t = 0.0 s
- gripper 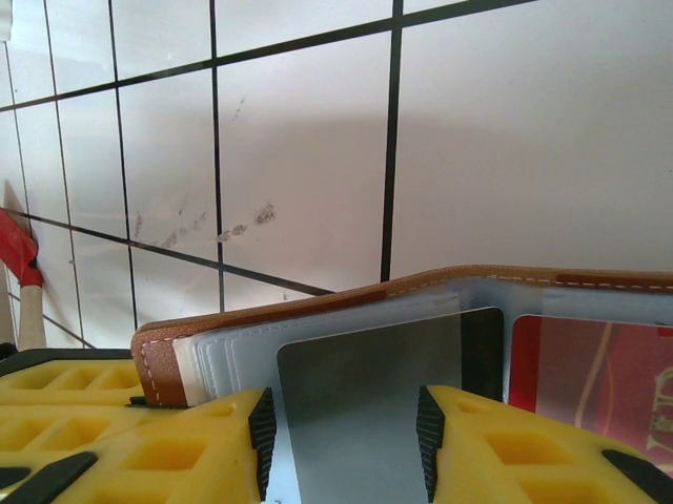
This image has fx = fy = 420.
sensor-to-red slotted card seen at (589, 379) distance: 4.1 inches
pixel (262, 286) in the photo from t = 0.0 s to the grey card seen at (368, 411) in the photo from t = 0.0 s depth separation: 4.0 inches
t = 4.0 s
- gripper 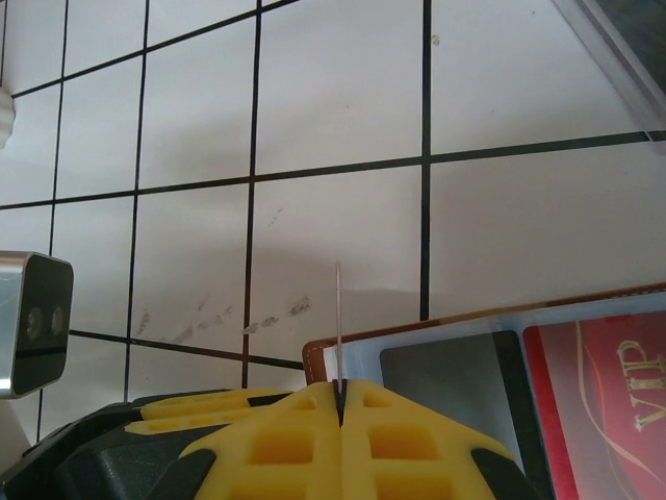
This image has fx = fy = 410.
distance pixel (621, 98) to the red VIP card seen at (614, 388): 4.2 inches
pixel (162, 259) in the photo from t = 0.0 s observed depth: 10.0 inches
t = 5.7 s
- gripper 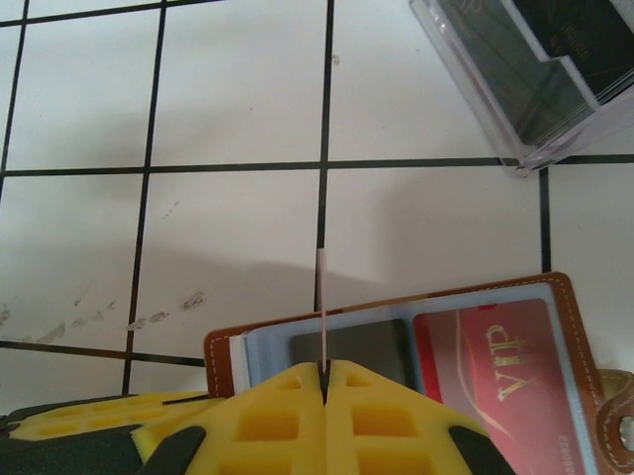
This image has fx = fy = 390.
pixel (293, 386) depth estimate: 3.2 inches
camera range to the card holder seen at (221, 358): 5.5 inches
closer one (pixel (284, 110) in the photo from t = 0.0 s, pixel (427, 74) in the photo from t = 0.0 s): Pixel (427, 74) in the photo from t = 0.0 s
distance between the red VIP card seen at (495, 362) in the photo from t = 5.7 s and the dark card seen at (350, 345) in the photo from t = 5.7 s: 2.3 inches
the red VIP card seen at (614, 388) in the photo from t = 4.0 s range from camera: 5.5 inches
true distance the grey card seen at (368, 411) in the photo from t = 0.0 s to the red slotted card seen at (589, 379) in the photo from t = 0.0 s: 2.2 inches
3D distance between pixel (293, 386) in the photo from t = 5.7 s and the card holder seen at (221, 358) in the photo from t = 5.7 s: 2.7 inches
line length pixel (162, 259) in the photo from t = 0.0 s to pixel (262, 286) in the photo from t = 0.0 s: 3.6 inches
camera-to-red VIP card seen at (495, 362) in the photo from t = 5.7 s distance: 6.2 inches
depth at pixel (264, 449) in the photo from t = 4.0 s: 2.8 inches
